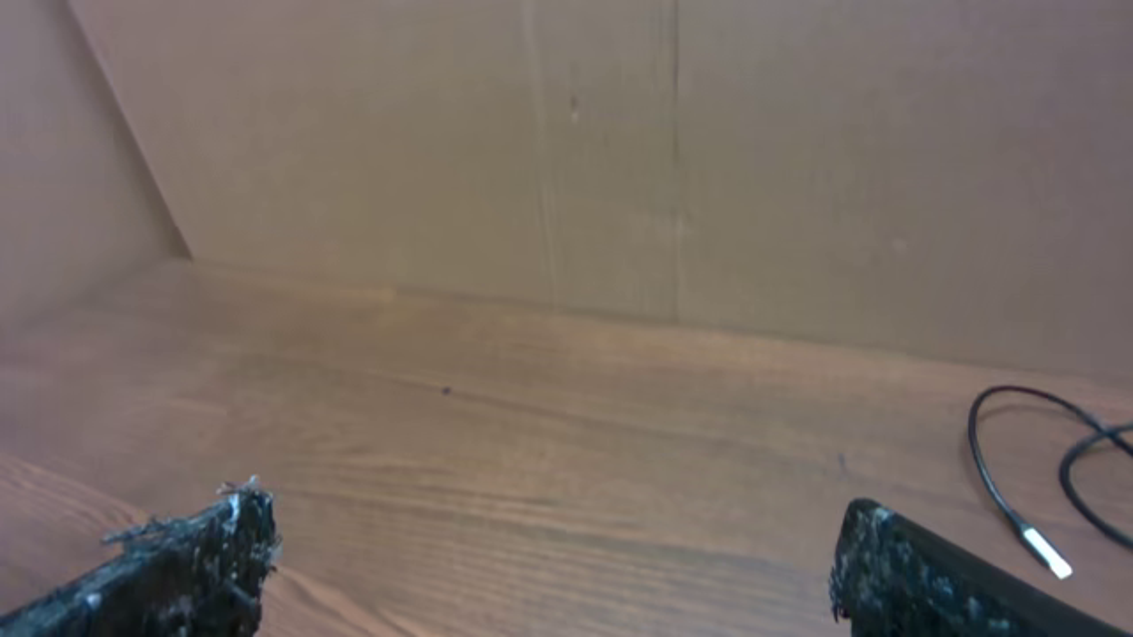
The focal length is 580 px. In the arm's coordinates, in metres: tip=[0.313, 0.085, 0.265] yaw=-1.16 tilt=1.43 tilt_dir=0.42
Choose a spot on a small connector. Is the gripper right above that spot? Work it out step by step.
Small connector: at (1036, 542)
Where the gripper would land: below the picture
Offset right in the picture ≈ 0.273 m
Offset up in the picture ≈ 0.165 m
Picture right, in the arm's axes = (cos(yaw), sin(yaw)) = (cos(-1.16), sin(-1.16)) = (0.399, -0.917)
Picture up, in the arm's axes = (-sin(yaw), cos(yaw)) = (0.917, 0.399)
Move = offset right × picture right + offset up × picture up = 0.273 × (0.399, -0.917) + 0.165 × (0.917, 0.399) = (0.260, -0.185) m
Goal = tip + move = (0.313, 0.085) + (0.260, -0.185) = (0.573, -0.100) m
Length of the move = √(0.260² + (-0.185)²) = 0.319 m
Lined up (within 0.02 m)? 0.319 ≥ 0.02, so no
